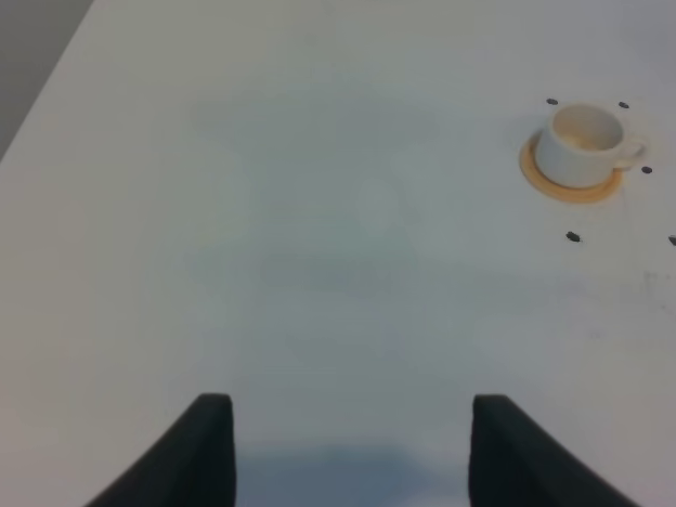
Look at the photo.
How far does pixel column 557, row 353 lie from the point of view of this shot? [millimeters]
366mm
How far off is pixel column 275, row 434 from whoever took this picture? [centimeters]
33.5cm
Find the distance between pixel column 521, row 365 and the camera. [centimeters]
36.1cm
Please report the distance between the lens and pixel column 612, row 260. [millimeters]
407mm
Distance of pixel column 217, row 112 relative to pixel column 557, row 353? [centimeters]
29.7cm
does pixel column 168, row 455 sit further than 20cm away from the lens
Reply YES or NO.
NO
